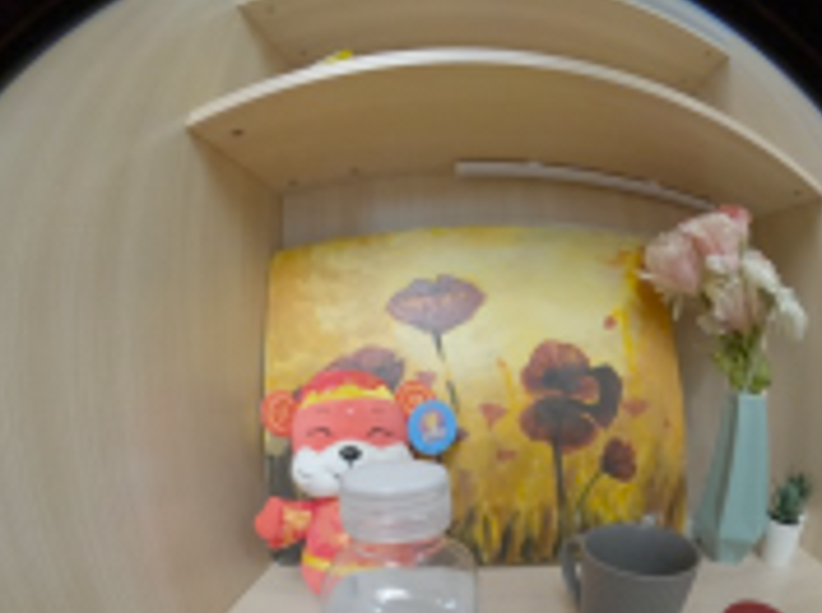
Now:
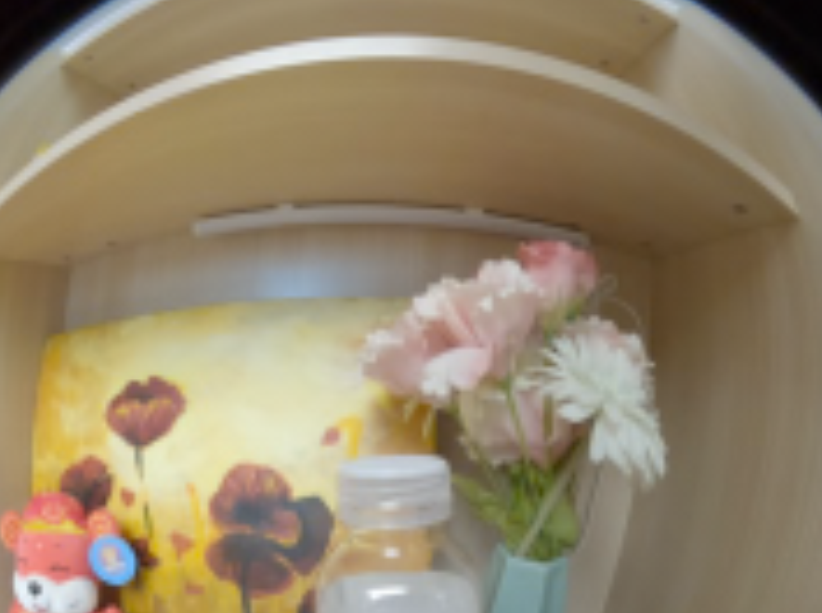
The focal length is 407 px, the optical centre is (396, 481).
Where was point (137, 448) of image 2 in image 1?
[435, 333]
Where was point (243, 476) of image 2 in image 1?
[549, 350]
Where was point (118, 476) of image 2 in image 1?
[411, 360]
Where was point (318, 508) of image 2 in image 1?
[609, 374]
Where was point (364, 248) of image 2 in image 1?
[585, 201]
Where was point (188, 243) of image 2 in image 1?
[434, 181]
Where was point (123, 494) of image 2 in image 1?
[420, 376]
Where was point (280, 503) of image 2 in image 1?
[582, 371]
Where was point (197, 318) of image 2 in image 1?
[477, 233]
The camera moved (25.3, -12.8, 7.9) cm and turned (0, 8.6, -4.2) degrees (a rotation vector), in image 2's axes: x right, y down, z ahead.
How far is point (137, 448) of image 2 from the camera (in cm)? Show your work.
Same point in image 1: (435, 333)
Lens distortion: too large to triangulate
Depth ≈ 35.1 cm
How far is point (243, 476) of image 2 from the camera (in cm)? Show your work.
Same point in image 1: (549, 350)
Lens distortion: too large to triangulate
Depth ≈ 35.0 cm
